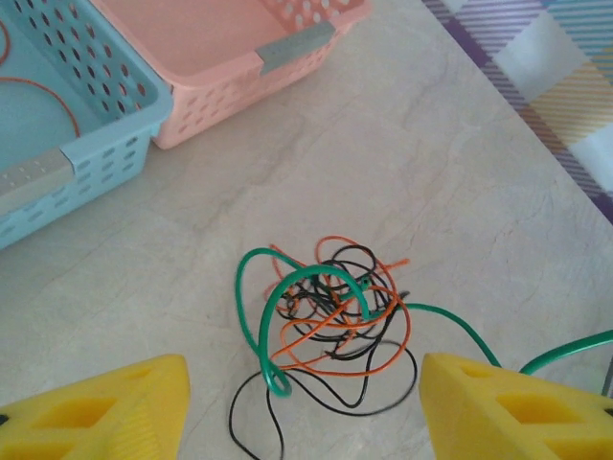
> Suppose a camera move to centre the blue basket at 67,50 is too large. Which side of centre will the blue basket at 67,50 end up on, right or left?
Right.
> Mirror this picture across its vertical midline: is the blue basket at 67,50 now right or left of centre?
Right.
